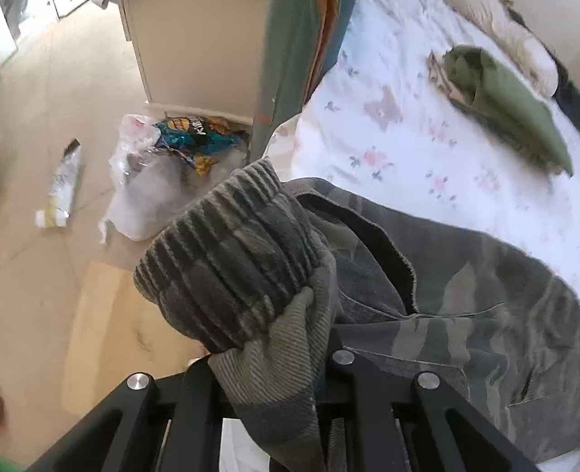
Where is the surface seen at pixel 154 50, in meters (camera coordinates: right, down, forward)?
(-0.298, -0.414, 0.466)

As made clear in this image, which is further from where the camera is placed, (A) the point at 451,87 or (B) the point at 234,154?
(B) the point at 234,154

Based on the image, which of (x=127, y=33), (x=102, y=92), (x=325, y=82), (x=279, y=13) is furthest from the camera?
(x=102, y=92)

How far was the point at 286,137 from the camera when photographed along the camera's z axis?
0.305m

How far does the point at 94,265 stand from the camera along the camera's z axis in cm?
48.9

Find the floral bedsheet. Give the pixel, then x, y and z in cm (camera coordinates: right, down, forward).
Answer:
(393, 132), at (12.5, -12.4, 30.4)

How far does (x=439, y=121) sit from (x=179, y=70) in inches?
21.63

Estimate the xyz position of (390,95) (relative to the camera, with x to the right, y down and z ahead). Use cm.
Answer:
(13.1, -17.9, 31.1)

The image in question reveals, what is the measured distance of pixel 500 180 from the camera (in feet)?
1.084

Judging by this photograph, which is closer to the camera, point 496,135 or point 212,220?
point 212,220

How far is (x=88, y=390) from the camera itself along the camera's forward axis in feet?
1.294

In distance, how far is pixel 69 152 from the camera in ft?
2.119

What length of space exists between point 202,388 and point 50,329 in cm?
77.8

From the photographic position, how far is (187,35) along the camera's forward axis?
0.424m

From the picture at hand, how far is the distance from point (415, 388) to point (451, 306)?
0.626ft

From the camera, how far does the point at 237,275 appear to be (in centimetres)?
7.8

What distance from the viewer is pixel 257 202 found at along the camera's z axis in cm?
8.6

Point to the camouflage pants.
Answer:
(483, 304)
